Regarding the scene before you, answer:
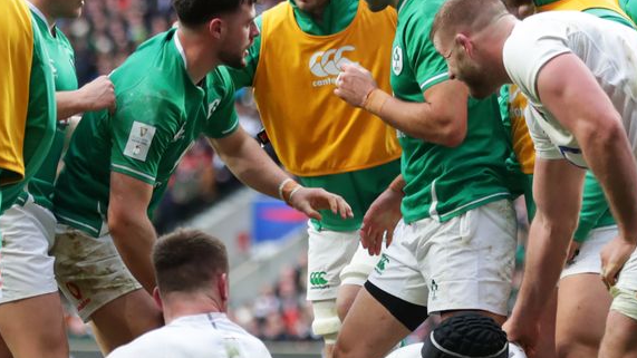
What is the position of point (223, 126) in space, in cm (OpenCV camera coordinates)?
(-46, -26, 1377)

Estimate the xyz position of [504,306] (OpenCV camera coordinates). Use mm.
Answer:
(777, 530, 11755)

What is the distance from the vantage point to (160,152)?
12.0 metres

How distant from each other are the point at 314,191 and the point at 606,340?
3484mm

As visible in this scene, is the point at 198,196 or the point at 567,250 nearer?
the point at 567,250

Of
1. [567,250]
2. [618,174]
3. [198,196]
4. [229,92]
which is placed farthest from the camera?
[198,196]

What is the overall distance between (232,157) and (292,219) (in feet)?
85.1

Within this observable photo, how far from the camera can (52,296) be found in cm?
1192

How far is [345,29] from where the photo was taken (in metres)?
13.9

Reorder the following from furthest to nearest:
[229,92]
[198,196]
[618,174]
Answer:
[198,196], [229,92], [618,174]

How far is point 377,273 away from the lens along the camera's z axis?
12178 mm

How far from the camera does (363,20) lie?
45.6ft

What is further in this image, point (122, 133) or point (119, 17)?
point (119, 17)

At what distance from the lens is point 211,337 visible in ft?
29.6

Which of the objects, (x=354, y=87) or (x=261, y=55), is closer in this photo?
(x=354, y=87)

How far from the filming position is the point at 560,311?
11359mm

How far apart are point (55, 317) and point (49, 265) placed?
236 millimetres

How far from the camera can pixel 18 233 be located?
1205 centimetres

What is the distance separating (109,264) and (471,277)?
180 cm

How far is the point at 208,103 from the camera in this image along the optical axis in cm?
1314

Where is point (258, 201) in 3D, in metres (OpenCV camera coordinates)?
(-0.87, 0.32, 40.74)

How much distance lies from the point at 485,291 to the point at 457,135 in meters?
0.67

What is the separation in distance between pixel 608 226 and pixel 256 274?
27.3 m
